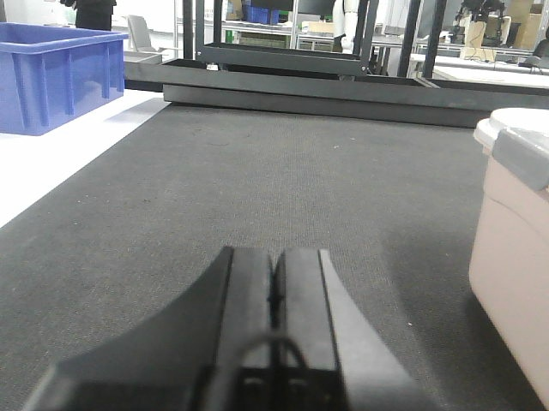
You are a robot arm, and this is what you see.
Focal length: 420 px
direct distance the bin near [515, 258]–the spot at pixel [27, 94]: 30 inches
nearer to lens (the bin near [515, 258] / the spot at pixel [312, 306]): the spot at pixel [312, 306]
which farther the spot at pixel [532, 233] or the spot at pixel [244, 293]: the spot at pixel [532, 233]
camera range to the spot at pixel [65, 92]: 32 inches
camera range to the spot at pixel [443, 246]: 17 inches
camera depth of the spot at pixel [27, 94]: 29 inches
